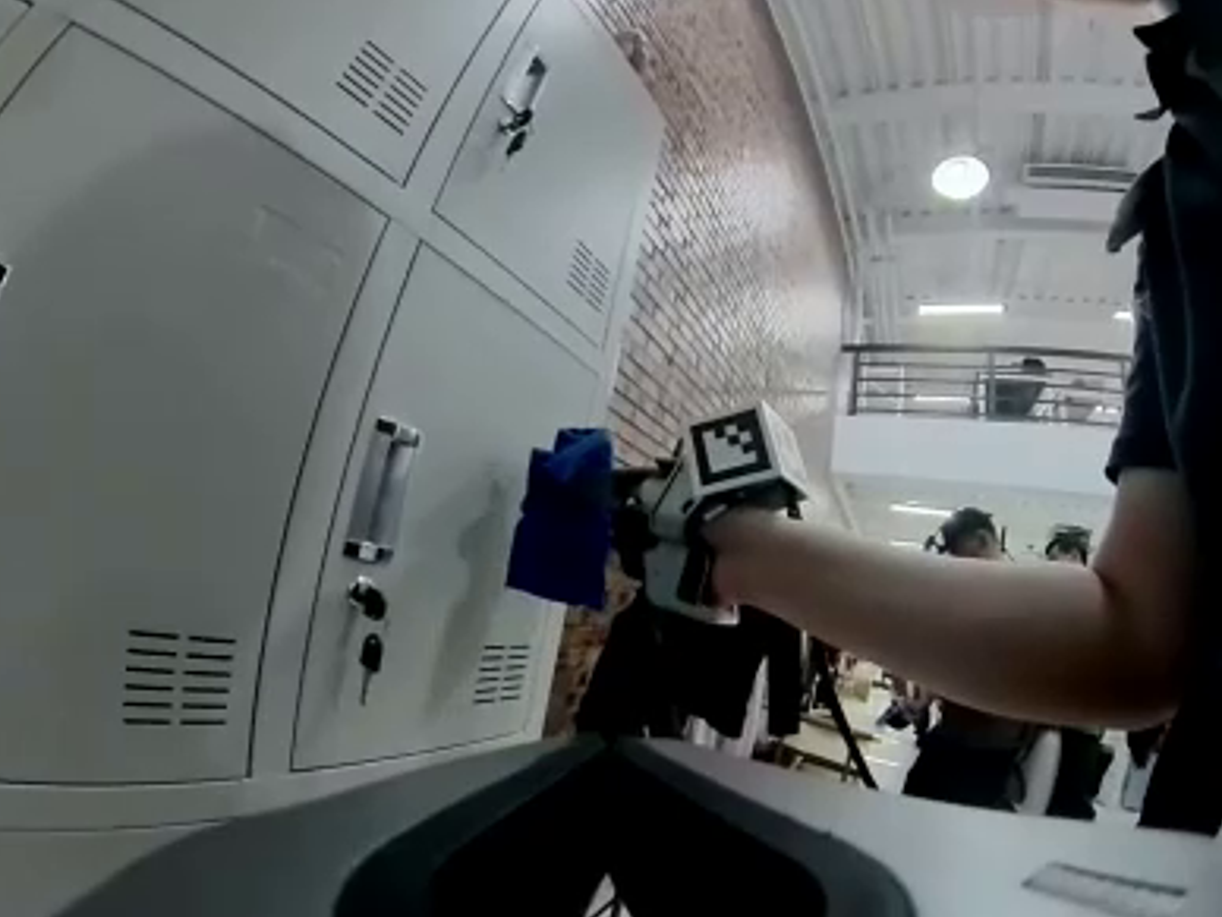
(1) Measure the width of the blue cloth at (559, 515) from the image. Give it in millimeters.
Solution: About 81 mm
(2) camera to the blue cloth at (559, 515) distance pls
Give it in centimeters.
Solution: About 41.8 cm
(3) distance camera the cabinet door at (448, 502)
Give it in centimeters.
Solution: About 39.2 cm
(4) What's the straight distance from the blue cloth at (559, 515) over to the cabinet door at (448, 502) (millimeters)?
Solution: About 96 mm
